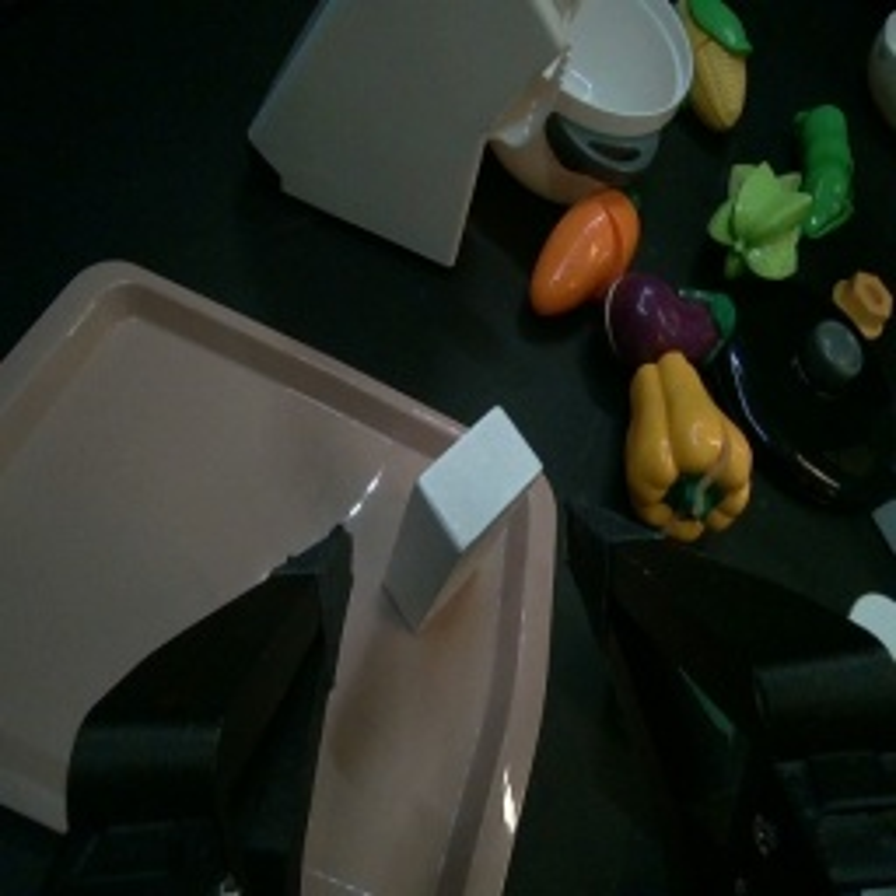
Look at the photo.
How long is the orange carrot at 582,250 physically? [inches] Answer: Approximately 2.8 inches.
